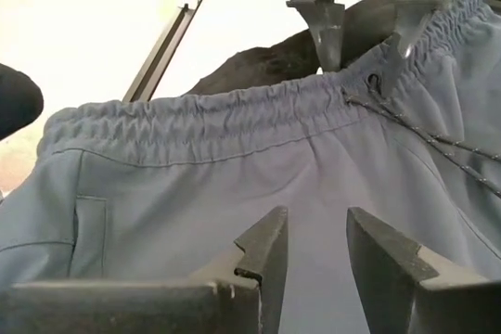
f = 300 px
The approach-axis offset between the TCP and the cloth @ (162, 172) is 8.3 cm.
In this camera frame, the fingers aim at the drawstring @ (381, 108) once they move up.
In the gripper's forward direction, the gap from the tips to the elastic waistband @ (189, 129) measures 10.2 cm.
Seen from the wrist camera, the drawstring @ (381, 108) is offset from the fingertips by 6.6 cm to the right.
